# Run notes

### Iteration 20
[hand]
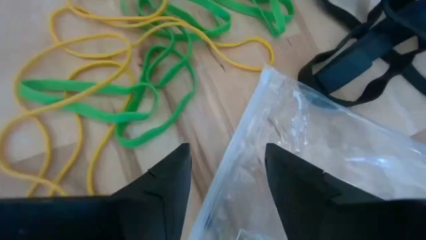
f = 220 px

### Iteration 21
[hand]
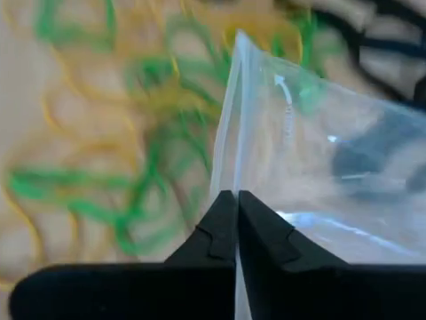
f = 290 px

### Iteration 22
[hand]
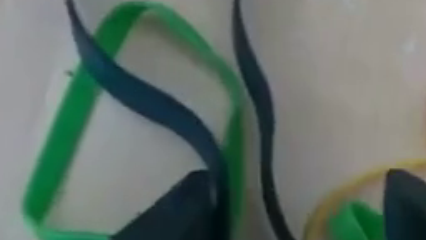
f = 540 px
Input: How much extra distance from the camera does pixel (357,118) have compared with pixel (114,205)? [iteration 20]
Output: 0.128 m
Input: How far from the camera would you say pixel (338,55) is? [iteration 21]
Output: 0.209 m
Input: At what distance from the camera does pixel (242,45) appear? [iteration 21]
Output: 0.195 m
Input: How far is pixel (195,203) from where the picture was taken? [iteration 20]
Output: 0.126 m
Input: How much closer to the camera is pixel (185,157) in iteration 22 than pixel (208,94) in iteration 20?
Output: 0.026 m
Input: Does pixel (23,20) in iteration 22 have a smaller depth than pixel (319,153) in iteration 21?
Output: Yep
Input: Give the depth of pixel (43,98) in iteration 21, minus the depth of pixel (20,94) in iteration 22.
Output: 0.037 m
